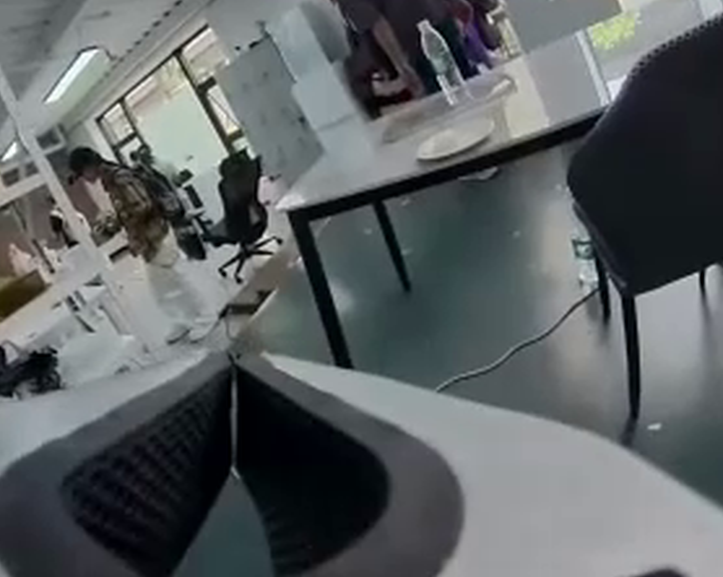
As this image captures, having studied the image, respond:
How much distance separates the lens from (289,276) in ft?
8.427

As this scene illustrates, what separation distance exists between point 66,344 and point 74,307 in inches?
7.89

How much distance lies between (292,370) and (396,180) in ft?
2.267

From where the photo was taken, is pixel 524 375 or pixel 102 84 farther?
pixel 102 84

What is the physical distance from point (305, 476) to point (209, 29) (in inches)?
209.98

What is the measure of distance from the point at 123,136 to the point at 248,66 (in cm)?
239.2

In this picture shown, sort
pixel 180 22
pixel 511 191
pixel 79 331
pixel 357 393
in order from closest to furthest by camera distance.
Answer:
pixel 357 393, pixel 79 331, pixel 511 191, pixel 180 22

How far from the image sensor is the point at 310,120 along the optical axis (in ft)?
12.058

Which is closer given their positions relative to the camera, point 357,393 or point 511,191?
point 357,393

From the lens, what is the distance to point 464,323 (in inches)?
58.51

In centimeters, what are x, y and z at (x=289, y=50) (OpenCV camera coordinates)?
(-60.5, -231.7, 334.2)

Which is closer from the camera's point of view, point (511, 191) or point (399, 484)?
point (399, 484)

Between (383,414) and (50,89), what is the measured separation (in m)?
4.769

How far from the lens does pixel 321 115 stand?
3605 millimetres

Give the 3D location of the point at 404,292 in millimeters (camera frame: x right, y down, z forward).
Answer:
(187, 18, 1810)

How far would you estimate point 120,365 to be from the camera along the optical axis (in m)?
1.466

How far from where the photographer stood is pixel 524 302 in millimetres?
1433

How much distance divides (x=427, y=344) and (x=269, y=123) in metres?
3.323

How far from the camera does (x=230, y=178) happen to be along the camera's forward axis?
2.881 m

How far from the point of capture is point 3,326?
102.7 cm

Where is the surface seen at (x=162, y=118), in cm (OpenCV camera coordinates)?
(-277.4, -234.6, 467.4)

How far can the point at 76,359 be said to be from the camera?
154.5cm

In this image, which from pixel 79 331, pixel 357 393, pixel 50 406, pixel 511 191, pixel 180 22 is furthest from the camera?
pixel 180 22
